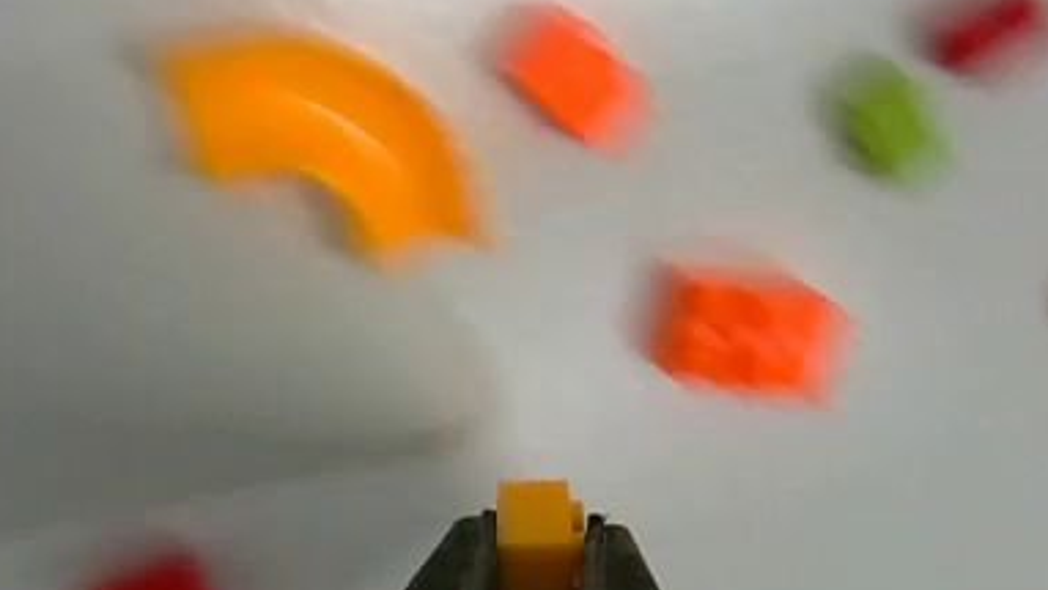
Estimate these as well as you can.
the bright green brick seen at x=887, y=122, width
1.3 cm.
Actual length of the bright green brick seen at x=887, y=122, please.
1.9 cm.
What's the z-distance of the small orange plastic brick seen at x=539, y=514 from the camera?
a. 27.3 cm
b. 14.2 cm
b
